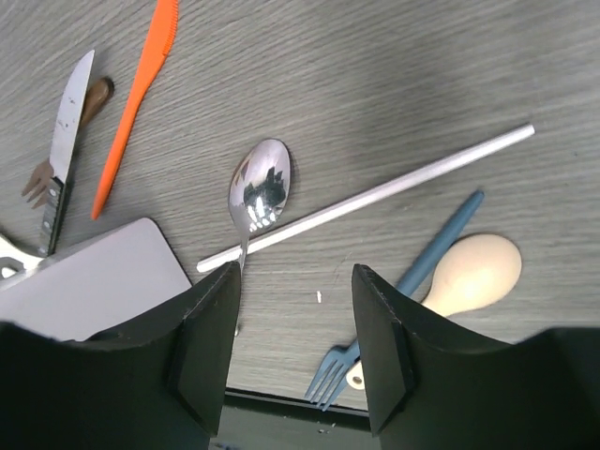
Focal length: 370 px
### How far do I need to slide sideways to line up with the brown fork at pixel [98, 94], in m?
It comes to 0.121 metres left.

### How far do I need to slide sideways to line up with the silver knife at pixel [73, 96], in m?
It comes to 0.138 metres left.

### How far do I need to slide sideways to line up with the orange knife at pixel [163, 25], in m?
It comes to 0.069 metres left.

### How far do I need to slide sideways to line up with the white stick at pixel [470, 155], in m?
It comes to 0.073 metres right.

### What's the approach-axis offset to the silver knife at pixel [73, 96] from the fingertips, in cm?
12.1 centimetres in the pointing direction.

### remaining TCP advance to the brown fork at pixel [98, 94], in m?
Roughly 0.120 metres.

